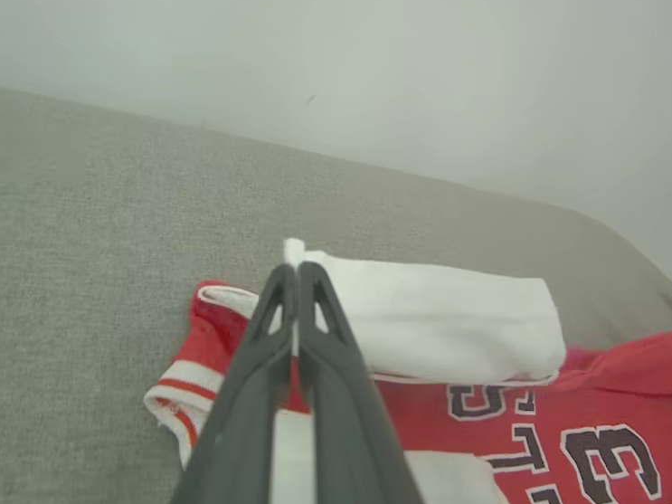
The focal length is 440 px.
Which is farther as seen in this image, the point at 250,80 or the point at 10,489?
the point at 250,80

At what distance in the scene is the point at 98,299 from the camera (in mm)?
189

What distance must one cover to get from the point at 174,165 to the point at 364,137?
37.6 cm

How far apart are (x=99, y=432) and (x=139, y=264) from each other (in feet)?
0.296

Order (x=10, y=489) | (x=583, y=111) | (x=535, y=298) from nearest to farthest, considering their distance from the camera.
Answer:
(x=10, y=489) → (x=535, y=298) → (x=583, y=111)

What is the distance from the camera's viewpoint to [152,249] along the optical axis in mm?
227

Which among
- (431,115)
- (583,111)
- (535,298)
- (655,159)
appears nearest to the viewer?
(535,298)

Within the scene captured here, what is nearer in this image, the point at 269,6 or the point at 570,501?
the point at 570,501

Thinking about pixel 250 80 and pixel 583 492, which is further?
pixel 250 80

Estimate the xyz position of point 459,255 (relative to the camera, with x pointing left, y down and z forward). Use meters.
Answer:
(-0.101, 0.003, 0.376)

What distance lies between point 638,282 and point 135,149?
541 millimetres

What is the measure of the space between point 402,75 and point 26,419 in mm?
567

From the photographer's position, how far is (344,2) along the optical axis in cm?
50.1

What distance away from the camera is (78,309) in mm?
181

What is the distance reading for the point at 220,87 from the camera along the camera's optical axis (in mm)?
512

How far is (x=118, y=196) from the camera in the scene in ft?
0.810

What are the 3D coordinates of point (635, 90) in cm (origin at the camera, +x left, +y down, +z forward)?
(-47.9, -26.0, 74.7)

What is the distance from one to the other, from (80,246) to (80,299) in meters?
0.035

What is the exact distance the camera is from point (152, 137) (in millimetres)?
326

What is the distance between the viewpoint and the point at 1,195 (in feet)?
0.686

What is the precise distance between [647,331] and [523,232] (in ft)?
0.467

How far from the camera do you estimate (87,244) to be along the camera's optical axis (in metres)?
0.210

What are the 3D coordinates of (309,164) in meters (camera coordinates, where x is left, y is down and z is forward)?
(0.025, -0.081, 0.404)
